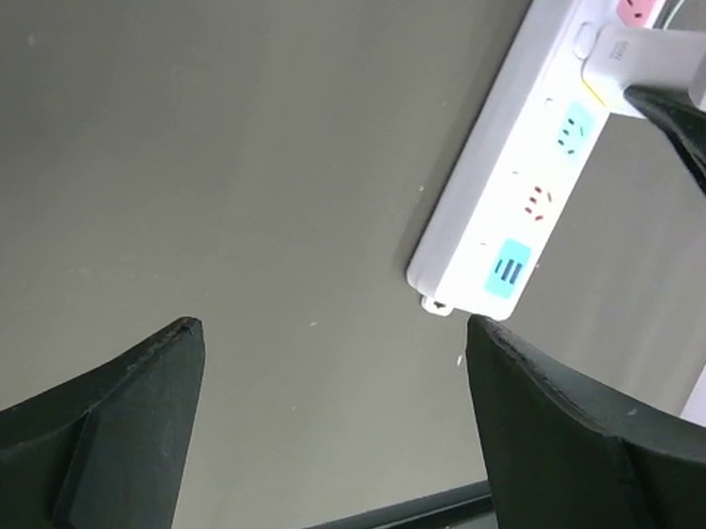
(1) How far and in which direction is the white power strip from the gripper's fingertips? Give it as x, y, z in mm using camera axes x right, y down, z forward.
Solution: (112, -92, 154)
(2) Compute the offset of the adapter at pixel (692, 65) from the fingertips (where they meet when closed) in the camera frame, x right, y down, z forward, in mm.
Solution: (170, -110, 118)
